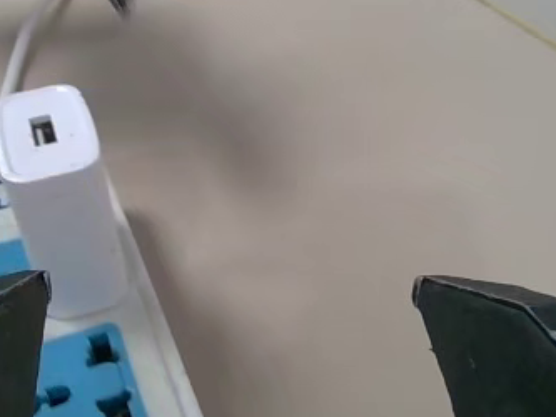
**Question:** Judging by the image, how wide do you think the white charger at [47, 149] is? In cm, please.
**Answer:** 2.2 centimeters

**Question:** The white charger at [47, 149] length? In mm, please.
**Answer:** 61 millimeters

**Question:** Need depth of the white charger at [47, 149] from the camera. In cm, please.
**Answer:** 15.8 centimeters

